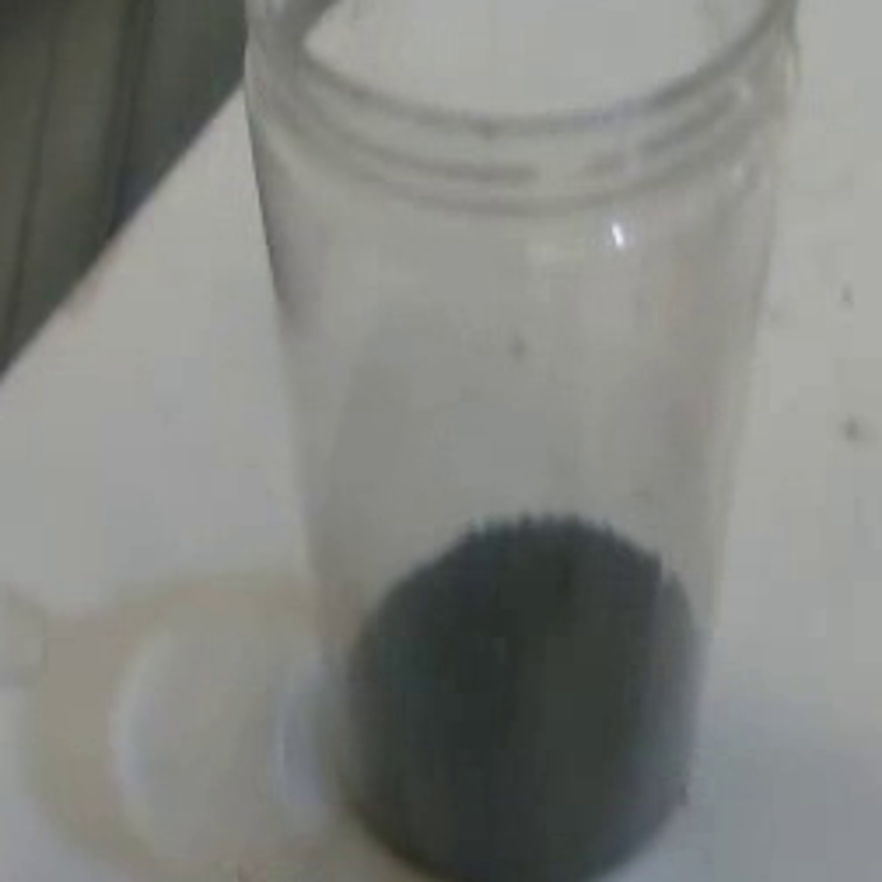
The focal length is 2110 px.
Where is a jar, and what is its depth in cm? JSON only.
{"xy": [523, 337], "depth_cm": 23.9}
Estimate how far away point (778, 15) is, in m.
0.222
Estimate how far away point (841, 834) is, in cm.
37.0
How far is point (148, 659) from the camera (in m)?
0.402
